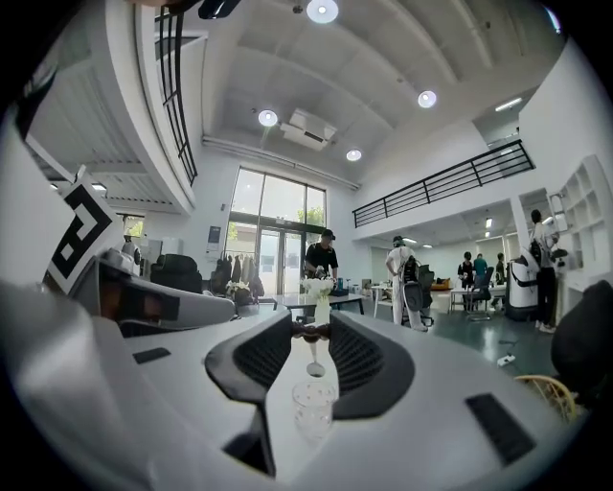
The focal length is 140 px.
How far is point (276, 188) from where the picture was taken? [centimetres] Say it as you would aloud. Four hundred seventy-eight centimetres
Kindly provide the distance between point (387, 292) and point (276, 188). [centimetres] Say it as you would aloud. Five hundred sixty-one centimetres
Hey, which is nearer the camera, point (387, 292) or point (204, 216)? Point (204, 216)
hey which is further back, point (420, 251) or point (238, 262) Point (420, 251)
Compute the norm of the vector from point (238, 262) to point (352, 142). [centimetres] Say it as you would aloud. Five hundred sixty-seven centimetres
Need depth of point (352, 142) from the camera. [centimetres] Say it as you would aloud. Four hundred seventy centimetres
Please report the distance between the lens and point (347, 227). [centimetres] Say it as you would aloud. Five hundred sixty centimetres
